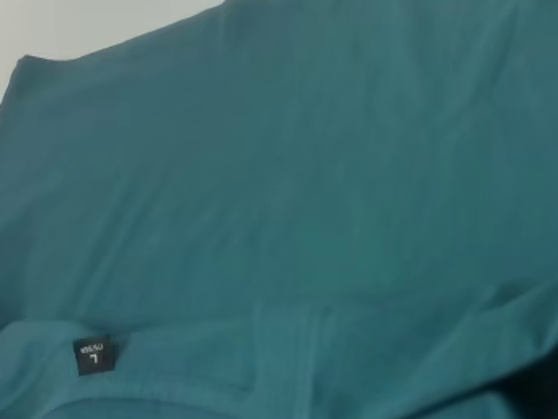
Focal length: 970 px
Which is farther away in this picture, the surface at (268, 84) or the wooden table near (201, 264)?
Wooden table not found
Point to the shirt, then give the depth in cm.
(398, 134), 44 centimeters
